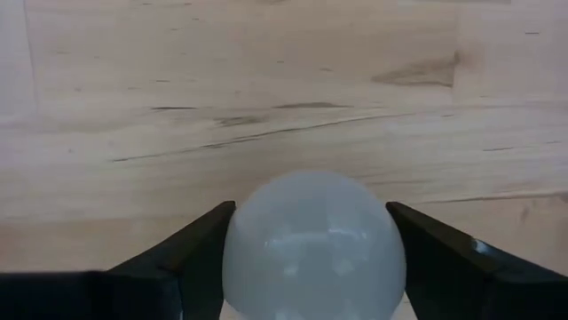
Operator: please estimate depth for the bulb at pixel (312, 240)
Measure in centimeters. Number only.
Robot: 7.6
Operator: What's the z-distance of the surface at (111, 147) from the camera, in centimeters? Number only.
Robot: 11.1
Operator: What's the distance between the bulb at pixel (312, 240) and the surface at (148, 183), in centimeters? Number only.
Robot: 7.4
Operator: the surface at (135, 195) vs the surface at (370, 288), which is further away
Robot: surface at (135, 195)
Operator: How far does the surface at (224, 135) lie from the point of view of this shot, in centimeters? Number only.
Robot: 11.4
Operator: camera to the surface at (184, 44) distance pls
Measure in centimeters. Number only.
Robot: 10.7
